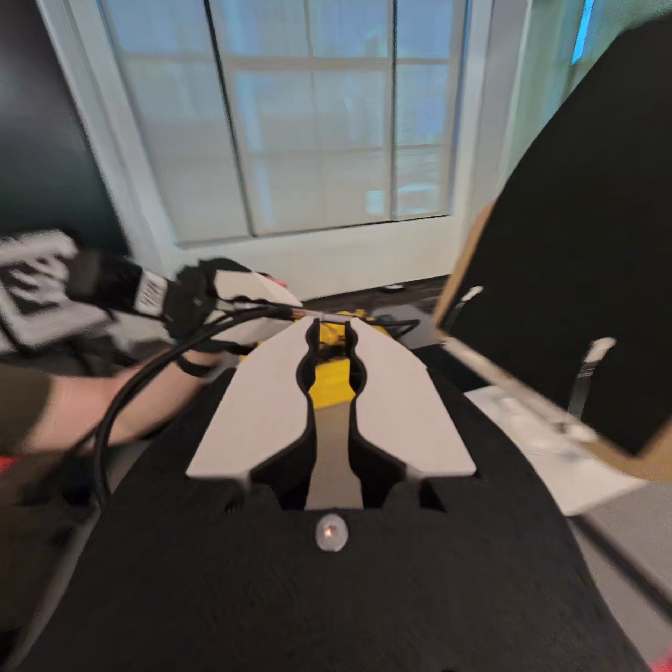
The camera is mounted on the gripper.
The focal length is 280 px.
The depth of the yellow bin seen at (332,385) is 512 mm.
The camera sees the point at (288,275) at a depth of 3012 mm.
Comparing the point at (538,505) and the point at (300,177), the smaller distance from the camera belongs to the point at (538,505).
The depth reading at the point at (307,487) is 395 mm.
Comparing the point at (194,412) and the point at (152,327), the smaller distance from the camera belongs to the point at (194,412).
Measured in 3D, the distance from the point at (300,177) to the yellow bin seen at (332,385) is 2790 mm.
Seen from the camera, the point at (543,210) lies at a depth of 352 mm.
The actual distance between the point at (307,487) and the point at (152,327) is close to 2763 mm.
